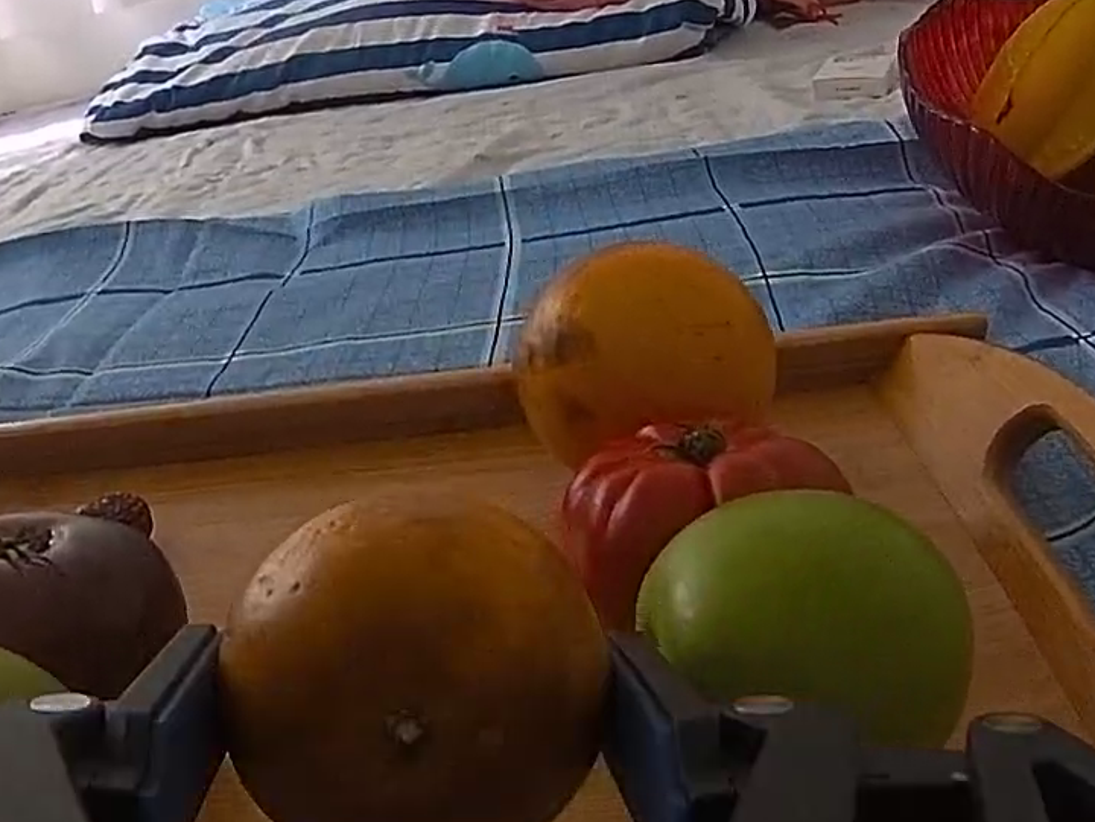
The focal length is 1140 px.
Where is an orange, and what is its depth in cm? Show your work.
Position in the image: (642, 335)
Edges: (516, 376), (764, 312)
Size in the image = √((764 - 516)² + (376 - 312)²) = 256 px
Real size ≈ 6.5 cm
Depth = focal length × real size / size in the image = 1140 × 6.5 / 256 = 28.9 cm
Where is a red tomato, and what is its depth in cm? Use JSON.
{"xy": [659, 480], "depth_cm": 22.4}
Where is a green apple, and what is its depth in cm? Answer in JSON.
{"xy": [811, 597], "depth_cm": 16.2}
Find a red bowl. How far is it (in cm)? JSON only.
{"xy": [946, 54], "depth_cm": 49.7}
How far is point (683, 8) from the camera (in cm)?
104.7
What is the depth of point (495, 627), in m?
0.12
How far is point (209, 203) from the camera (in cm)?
81.3
